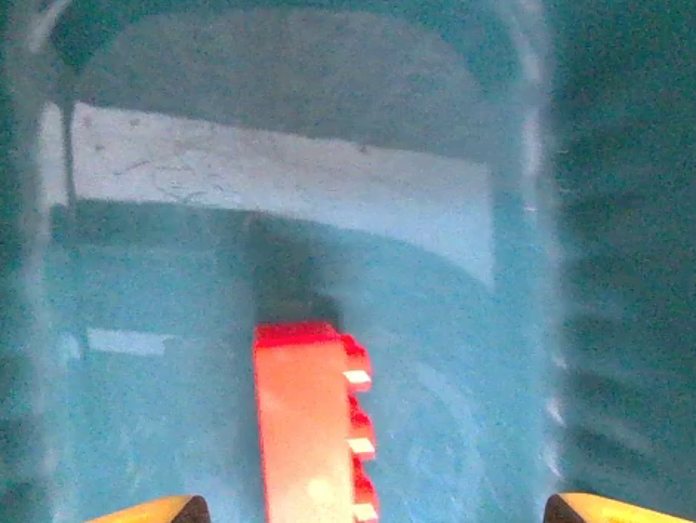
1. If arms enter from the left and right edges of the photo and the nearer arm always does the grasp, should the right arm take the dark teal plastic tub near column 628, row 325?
yes
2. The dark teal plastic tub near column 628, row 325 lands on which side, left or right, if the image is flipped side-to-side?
left
